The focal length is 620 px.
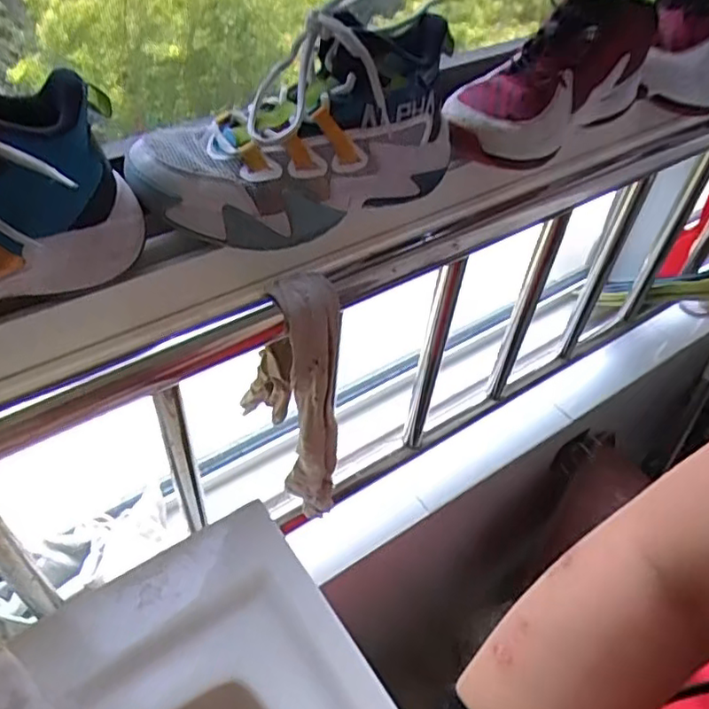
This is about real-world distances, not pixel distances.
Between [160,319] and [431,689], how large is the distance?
3.628 ft

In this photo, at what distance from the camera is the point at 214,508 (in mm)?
725

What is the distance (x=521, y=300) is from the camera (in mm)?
670

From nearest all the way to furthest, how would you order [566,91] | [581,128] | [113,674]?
[113,674] → [566,91] → [581,128]

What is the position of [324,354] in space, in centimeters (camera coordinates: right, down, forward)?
(-2.2, 0.0, 45.0)

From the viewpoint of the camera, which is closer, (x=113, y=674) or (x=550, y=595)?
(x=550, y=595)

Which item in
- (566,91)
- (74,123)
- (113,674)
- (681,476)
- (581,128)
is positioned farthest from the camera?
(581,128)

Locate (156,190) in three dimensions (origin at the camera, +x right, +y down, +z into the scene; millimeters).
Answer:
(-129, -107, 397)

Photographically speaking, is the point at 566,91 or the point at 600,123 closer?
the point at 566,91

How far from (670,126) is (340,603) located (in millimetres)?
1006

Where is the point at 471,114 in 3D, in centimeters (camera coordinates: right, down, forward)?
(9.1, -18.9, 48.5)

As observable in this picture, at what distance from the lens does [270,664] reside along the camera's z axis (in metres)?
0.38

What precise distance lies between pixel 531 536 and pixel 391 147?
1.00m

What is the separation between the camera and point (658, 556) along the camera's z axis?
248mm

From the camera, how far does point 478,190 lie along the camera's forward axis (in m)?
0.57

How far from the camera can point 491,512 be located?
1218mm

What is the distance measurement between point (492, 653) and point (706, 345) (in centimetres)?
94.3

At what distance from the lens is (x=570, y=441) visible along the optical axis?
932mm

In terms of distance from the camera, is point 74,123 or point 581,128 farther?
point 581,128

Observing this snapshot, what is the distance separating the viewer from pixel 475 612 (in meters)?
1.27

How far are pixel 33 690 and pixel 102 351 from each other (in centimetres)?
20.6

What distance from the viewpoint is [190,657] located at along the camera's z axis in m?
0.38

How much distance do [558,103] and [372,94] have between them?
0.18 m
